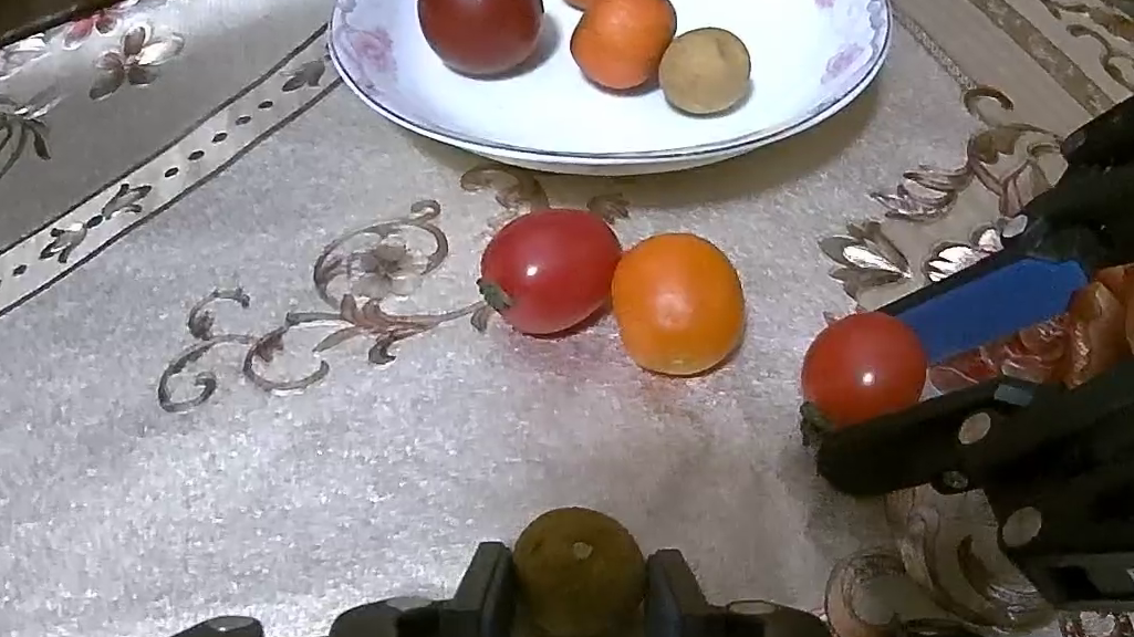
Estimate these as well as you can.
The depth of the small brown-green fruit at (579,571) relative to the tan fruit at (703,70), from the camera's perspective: closer.
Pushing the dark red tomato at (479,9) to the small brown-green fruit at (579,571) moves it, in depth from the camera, closer
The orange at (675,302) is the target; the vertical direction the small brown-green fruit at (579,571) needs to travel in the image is up.
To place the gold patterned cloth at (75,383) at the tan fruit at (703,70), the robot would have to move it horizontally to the right in the image.
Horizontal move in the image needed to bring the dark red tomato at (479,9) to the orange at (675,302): right.
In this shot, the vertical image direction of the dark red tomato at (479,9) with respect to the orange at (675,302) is up.
